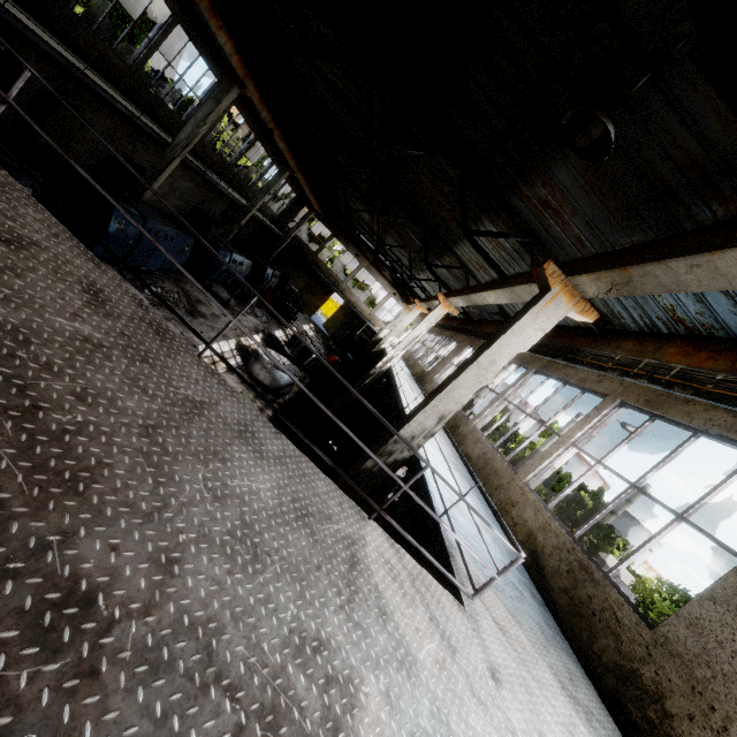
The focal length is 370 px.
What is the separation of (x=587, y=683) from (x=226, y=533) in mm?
4905

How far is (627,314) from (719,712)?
25.1 feet

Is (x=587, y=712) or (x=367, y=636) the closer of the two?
(x=367, y=636)

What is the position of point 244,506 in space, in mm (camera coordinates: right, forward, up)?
(-650, 1936, -723)

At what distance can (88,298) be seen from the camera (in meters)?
2.25

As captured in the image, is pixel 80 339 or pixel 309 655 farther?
pixel 80 339

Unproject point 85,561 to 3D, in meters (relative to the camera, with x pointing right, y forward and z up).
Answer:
(-0.89, 1.16, -0.61)

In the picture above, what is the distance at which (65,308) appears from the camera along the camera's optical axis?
2.01m

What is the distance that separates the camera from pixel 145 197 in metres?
15.6

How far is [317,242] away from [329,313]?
534 inches

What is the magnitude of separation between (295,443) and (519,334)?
791 centimetres

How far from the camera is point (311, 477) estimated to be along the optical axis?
9.04 ft

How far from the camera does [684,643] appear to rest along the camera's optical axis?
3.94 meters

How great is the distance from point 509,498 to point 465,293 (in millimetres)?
7186

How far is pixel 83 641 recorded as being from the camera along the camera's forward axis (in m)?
1.01

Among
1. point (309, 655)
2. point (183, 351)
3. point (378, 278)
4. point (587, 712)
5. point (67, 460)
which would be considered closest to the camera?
point (67, 460)

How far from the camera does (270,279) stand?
96.1ft

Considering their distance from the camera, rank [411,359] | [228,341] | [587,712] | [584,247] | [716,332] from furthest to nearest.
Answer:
[411,359] → [228,341] → [584,247] → [716,332] → [587,712]

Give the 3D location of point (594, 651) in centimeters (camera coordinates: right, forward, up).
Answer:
(277, 451, -346)

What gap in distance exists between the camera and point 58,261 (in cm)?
229

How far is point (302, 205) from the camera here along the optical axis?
120 feet

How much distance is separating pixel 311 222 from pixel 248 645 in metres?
50.6

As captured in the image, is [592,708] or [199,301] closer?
[592,708]
